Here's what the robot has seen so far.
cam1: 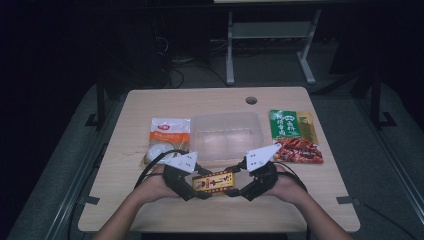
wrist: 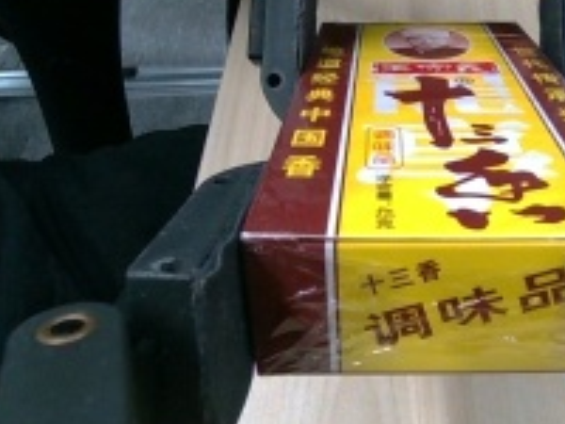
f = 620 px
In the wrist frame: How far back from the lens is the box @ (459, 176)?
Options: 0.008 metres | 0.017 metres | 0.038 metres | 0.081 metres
0.081 metres
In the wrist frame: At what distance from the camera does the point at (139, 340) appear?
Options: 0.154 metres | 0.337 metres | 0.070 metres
0.070 metres
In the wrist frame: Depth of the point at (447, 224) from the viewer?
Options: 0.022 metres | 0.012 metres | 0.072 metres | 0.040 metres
0.072 metres
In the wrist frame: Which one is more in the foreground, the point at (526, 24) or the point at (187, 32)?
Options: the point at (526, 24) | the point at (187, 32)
the point at (526, 24)
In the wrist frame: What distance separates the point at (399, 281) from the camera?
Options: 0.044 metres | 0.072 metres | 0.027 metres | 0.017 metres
0.072 metres
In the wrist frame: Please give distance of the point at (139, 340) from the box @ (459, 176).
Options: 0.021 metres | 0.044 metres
0.044 metres
